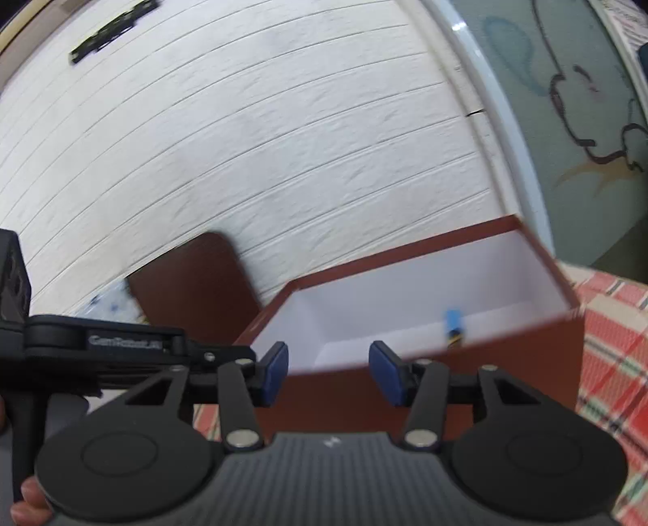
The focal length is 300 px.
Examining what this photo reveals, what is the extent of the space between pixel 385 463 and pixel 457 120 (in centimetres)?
50.6

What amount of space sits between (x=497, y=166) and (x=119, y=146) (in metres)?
0.631

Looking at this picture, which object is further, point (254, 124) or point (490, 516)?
point (254, 124)

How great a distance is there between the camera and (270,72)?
371 mm

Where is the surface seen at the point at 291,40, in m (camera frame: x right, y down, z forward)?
(-0.064, -0.380, 0.361)

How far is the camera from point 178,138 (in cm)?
37.7

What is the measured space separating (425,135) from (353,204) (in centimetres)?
16.2

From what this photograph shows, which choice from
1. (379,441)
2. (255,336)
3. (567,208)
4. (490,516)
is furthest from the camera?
(567,208)

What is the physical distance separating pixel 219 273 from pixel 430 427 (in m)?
0.390

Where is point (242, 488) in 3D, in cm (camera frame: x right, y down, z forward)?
(-1.5, 3.6, 4.1)

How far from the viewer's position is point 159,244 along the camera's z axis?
0.405 meters

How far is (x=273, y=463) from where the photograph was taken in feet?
0.159

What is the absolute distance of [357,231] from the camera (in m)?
0.434

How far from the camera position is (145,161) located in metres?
0.377

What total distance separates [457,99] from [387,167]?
0.185 metres

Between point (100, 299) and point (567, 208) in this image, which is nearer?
point (100, 299)

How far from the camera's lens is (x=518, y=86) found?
38.7cm

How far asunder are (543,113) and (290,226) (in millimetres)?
520

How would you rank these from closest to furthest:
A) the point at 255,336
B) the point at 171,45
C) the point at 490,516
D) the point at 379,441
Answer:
the point at 490,516 → the point at 379,441 → the point at 255,336 → the point at 171,45

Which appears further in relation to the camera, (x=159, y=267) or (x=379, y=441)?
(x=159, y=267)

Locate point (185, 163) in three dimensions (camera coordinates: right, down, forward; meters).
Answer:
(-0.217, -0.174, 0.387)

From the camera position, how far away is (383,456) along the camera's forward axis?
2.00 inches

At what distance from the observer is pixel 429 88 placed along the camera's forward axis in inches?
15.63
